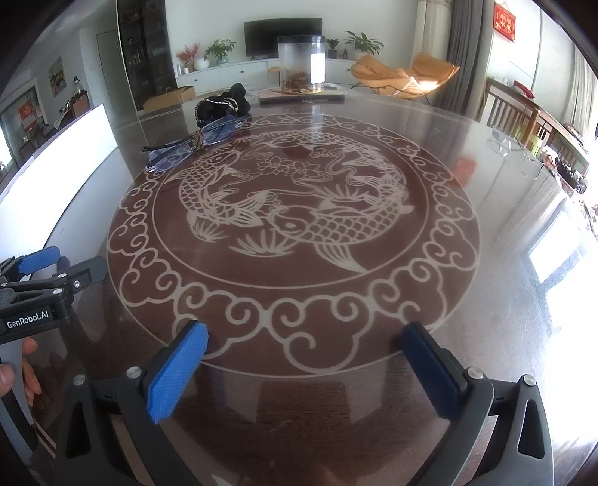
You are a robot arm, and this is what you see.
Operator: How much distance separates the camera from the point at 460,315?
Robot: Depth: 11.7 centimeters.
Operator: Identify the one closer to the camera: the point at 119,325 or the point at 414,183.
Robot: the point at 119,325
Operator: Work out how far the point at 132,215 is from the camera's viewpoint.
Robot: Somewhere near 17.2 centimeters.
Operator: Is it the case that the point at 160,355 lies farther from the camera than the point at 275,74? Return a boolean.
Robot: false
